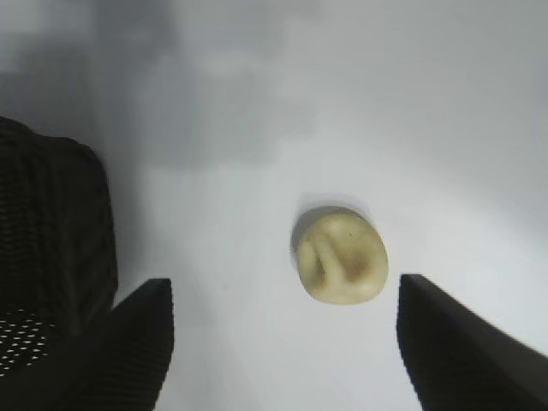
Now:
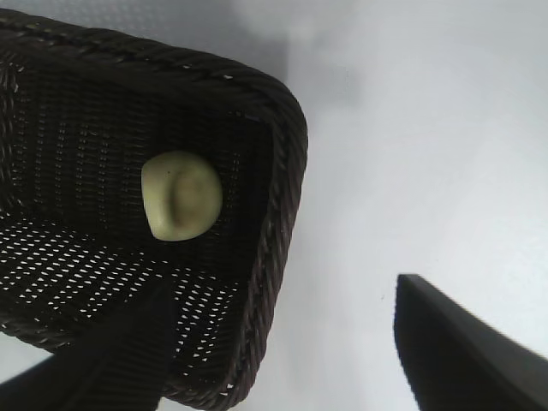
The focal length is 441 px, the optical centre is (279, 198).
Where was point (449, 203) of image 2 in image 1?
[250, 174]
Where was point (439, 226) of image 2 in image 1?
[249, 197]
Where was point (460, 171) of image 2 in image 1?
[250, 144]
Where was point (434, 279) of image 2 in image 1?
[259, 246]
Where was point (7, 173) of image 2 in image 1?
out of view
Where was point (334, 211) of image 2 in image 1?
[155, 208]
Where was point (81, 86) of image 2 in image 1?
out of view
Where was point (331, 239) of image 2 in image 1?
[161, 235]
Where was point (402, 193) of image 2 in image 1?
[208, 176]
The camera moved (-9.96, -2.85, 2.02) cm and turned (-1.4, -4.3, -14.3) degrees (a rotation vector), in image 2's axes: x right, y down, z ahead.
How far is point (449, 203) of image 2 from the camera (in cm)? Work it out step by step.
In image 1: (250, 174)
Lens distortion: small
With the camera's turn undone = (250, 174) rotated by (1.4, 4.3, 14.3) degrees = (291, 161)
Shift in x = 291 − 449 = -158 px
Pixels from centre = 291 − 279 = 12 px
Depth = (focal length × move right − pixels from centre × move ahead) ÷ shift = (441 × (-9.96) − 12 × 2.02) ÷ (-158) = (-4392.36 − 24.24) ÷ (-158) = -4416.6 ÷ (-158) = 28.0 cm
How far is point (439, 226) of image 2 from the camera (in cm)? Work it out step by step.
In image 1: (249, 197)
Lens distortion: small
With the camera's turn undone = (249, 197) rotated by (1.4, 4.3, 14.3) degrees = (284, 183)
Shift in x = 284 − 439 = -155 px
Pixels from centre = 284 − 279 = 5 px
Depth = (focal length × move right − pixels from centre × move ahead) ÷ shift = (441 × (-9.96) − 5 × 2.02) ÷ (-155) = (-4392.36 − 10.1) ÷ (-155) = -4402.46 ÷ (-155) = 28.4 cm
